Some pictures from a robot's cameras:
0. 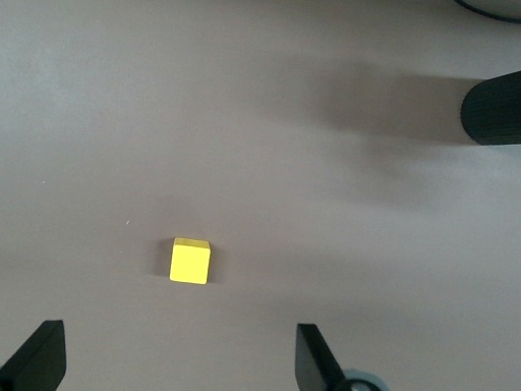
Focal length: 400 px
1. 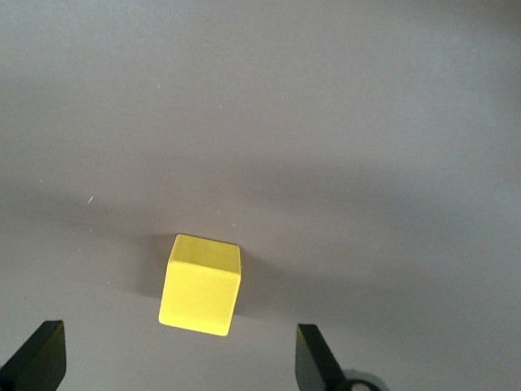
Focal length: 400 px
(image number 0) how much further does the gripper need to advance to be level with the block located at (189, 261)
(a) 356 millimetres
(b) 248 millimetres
a
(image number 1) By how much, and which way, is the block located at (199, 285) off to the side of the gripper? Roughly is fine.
5 millimetres right
